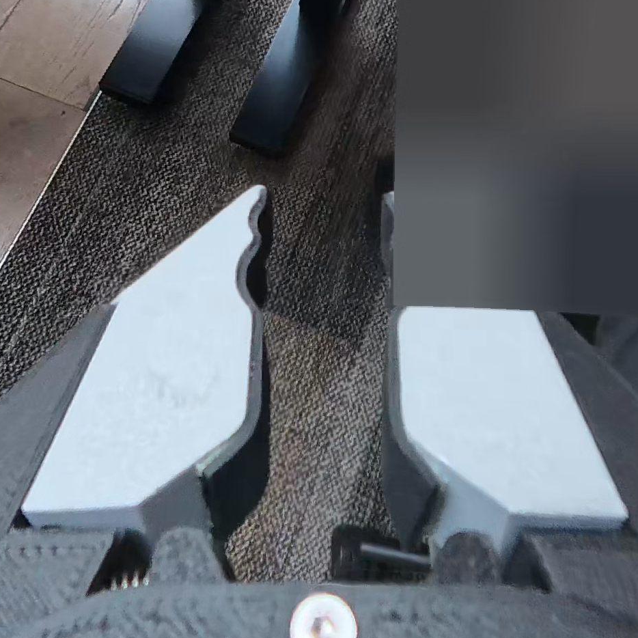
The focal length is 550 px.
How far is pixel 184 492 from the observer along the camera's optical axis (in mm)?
70

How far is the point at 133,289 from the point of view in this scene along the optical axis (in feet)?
0.323

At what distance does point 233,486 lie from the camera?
75mm

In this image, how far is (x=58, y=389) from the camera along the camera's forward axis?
8.1cm

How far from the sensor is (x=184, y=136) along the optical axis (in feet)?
2.462

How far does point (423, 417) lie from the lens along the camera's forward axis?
0.252ft

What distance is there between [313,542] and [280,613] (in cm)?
68.6

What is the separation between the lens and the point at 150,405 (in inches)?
3.10

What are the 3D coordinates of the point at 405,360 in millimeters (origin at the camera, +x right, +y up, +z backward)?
(13, -6, -85)

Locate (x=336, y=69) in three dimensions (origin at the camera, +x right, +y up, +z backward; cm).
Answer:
(2.7, 38.6, -80.0)

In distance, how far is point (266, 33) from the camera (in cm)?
79.3

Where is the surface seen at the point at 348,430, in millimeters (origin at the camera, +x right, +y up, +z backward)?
(37, -135, -724)

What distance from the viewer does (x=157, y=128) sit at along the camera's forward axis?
29.38 inches
